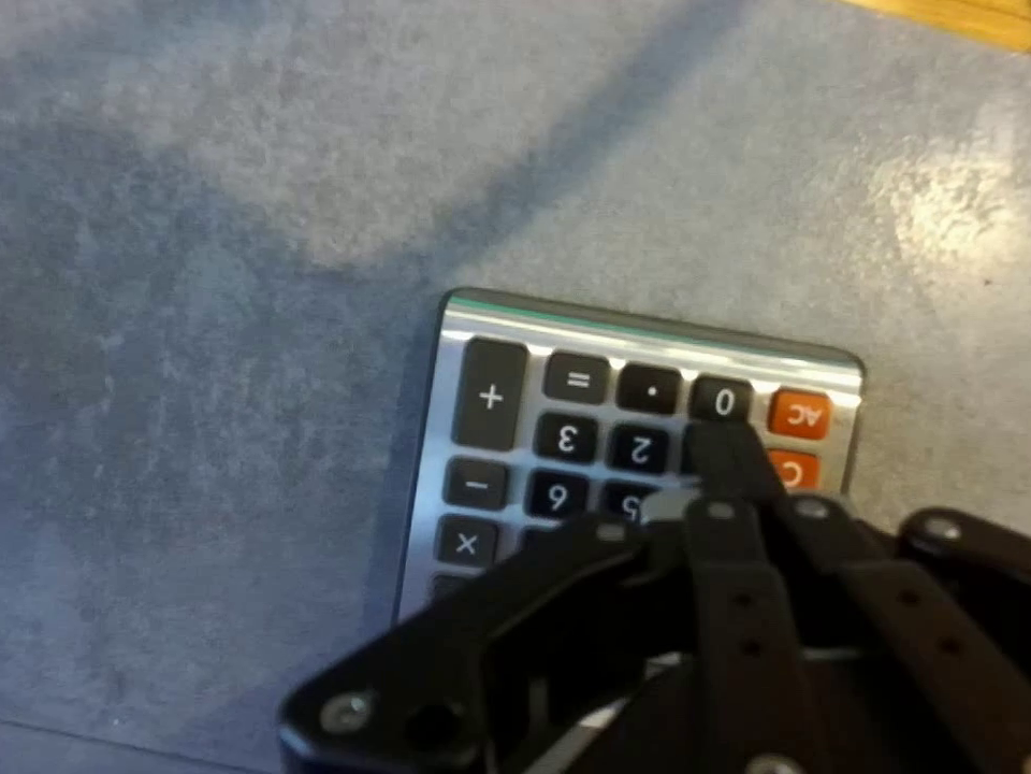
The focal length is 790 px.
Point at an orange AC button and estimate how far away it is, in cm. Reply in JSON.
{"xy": [799, 417], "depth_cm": 18.5}
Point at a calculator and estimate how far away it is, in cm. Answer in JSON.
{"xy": [575, 388], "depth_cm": 18.2}
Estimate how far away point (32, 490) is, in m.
0.19
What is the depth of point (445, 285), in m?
0.19
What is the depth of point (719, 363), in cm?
18.4
